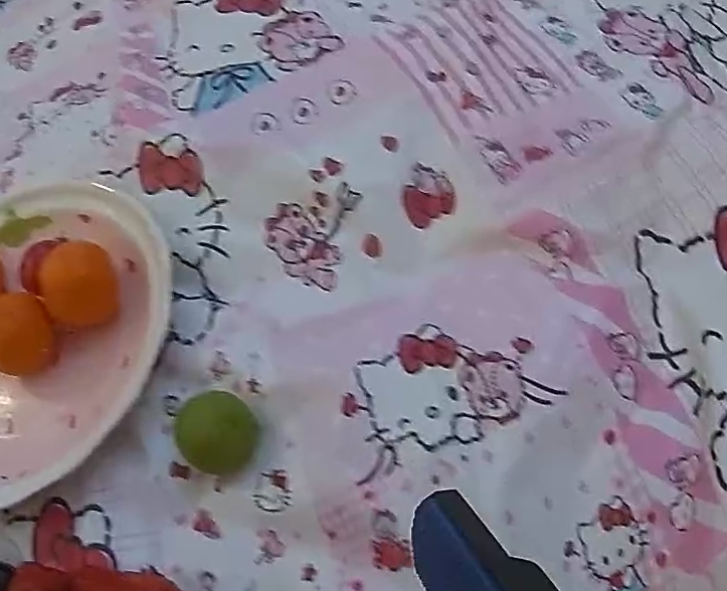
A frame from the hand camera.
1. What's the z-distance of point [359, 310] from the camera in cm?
About 26.0 centimeters
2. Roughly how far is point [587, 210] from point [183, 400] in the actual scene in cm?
About 19.3 centimeters
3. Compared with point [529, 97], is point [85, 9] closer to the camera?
No
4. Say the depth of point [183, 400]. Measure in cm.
About 25.7 centimeters
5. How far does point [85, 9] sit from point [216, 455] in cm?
About 41.6 centimeters
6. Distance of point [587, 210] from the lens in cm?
About 25.3 centimeters
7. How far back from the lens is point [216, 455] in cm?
About 22.6 centimeters
